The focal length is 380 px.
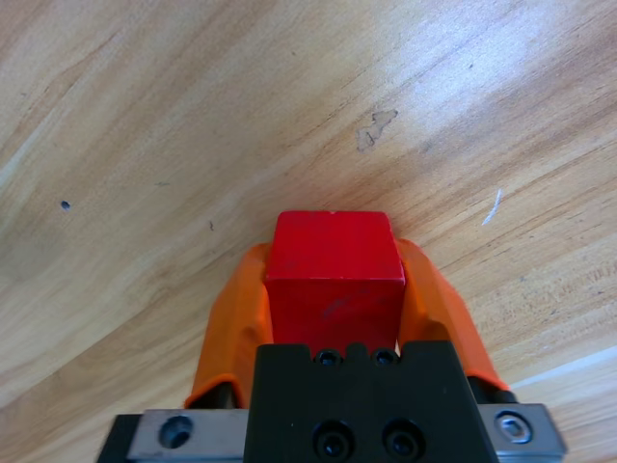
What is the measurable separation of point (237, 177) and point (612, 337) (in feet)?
0.57

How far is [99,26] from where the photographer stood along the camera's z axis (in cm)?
11.4

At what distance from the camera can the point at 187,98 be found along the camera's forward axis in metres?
0.12

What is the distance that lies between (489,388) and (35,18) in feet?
0.53

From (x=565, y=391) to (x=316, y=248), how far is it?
6.24 inches

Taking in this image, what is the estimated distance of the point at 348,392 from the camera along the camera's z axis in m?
0.07

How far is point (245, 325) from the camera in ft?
0.32

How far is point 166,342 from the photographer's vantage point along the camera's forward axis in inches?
7.32

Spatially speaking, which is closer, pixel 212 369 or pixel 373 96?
pixel 212 369

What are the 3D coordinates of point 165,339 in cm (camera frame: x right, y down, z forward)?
(-7.0, 5.1, 18.5)

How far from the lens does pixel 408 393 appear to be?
6.9 cm

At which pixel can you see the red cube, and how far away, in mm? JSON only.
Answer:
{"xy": [335, 280], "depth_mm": 108}

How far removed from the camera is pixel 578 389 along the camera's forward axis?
0.601 feet

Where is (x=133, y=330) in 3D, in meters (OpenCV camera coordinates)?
(-0.084, 0.047, 0.183)

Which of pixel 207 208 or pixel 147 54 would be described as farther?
pixel 207 208

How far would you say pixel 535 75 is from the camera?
11.3 centimetres

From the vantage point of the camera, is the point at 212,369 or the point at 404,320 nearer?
the point at 212,369
